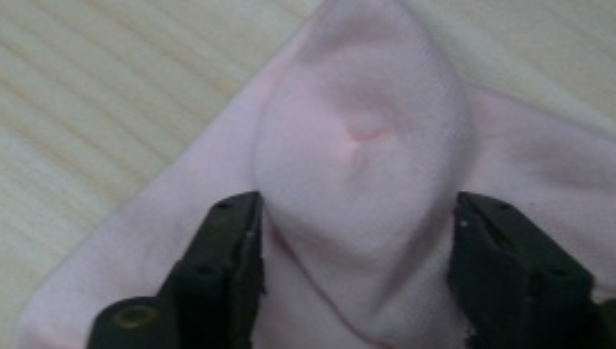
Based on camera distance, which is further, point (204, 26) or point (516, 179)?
point (204, 26)

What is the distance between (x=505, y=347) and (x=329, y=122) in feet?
0.170

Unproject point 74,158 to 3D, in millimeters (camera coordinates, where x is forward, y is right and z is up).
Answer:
(124, -58, 4)

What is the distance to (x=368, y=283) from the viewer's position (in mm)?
93

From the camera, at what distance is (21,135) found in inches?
4.93

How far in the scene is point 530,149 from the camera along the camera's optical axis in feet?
0.317

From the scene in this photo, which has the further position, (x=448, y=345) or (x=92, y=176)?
(x=92, y=176)

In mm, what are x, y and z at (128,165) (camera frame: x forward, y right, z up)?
(122, -44, 2)

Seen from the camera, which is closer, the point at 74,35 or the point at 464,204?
the point at 464,204

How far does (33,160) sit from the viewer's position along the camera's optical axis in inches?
4.90

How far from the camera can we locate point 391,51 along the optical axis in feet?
0.317

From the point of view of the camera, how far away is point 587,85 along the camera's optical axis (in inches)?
4.57

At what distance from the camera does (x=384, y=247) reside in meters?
0.091

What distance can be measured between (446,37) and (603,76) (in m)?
0.038

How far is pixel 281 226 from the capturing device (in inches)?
3.83

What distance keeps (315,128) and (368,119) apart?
10 millimetres

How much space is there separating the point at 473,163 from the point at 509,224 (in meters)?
0.020

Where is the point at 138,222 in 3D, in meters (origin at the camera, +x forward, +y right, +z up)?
(0.103, -0.035, -0.010)

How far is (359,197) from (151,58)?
0.217 feet

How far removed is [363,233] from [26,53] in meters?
0.098

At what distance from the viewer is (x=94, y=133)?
4.88 inches
